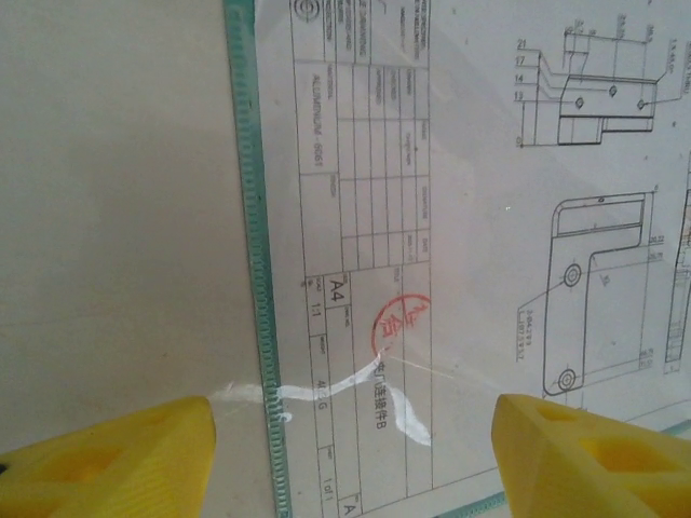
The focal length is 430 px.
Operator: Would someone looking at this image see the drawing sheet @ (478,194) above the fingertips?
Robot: Yes.
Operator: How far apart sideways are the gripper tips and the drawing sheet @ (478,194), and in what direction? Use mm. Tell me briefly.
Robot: Approximately 38 millimetres right.
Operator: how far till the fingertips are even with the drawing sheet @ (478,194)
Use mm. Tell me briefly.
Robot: 55 millimetres ahead.
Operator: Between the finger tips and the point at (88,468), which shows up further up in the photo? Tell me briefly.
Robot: In the photo, the finger tips appear further up.
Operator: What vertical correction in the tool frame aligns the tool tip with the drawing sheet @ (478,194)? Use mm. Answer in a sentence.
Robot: I'd say 34 millimetres up.
